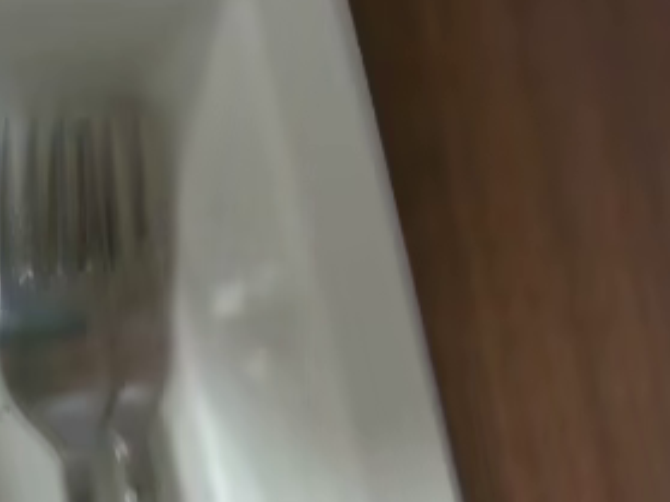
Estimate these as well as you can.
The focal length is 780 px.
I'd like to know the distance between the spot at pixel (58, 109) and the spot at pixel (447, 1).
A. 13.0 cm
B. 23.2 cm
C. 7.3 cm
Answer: A.
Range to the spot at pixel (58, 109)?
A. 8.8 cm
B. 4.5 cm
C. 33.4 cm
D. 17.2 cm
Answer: D.
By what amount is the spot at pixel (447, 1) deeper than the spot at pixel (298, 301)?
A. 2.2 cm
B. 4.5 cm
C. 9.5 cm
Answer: C.
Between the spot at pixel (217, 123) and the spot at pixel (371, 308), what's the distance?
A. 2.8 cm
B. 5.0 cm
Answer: B.
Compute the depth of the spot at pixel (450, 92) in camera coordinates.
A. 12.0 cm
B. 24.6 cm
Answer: B.
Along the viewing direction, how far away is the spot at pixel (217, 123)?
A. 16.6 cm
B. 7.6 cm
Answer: A.
